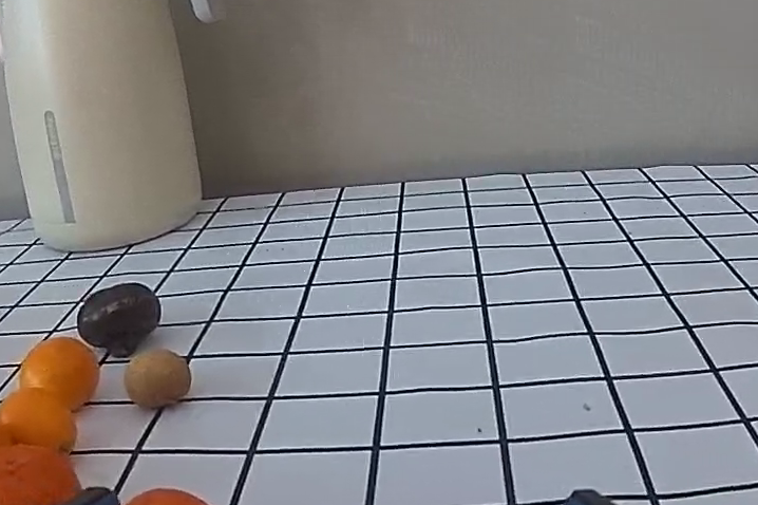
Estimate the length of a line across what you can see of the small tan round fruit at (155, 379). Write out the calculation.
True size ≈ 2.8 cm
Edge pixels: (125, 379), (190, 379)
Size in pixels = 190 - 125 = 65 px
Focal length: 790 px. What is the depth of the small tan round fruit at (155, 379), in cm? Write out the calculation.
Depth = focal length × true size / size in pixels = 790 × 2.8 / 65 = 34.0 cm
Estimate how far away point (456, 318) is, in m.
0.374
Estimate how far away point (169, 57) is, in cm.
51.8
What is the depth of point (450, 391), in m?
0.313
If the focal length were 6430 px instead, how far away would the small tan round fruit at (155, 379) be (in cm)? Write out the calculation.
Depth = focal length × true size / size in pixels = 6430 × 2.8 / 65 = 277.0 cm
